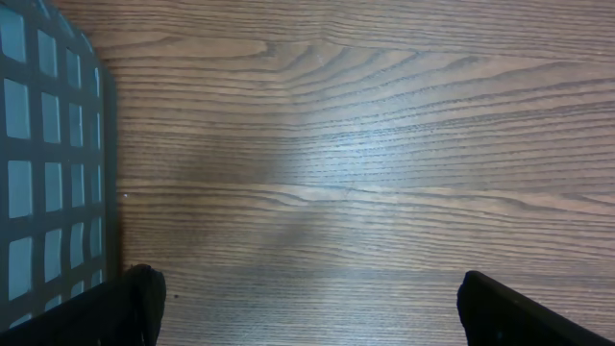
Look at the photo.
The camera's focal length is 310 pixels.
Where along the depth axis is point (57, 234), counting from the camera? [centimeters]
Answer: Maybe 16.6 centimeters.
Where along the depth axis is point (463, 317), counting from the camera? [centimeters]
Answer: Maybe 9.4 centimeters.
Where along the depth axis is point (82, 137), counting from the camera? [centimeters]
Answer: Maybe 19.2 centimeters.
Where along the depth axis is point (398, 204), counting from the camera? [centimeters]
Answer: Maybe 27.2 centimeters.
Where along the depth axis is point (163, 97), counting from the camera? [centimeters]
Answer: Maybe 26.2 centimeters.
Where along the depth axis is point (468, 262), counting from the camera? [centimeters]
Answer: Maybe 27.5 centimeters.
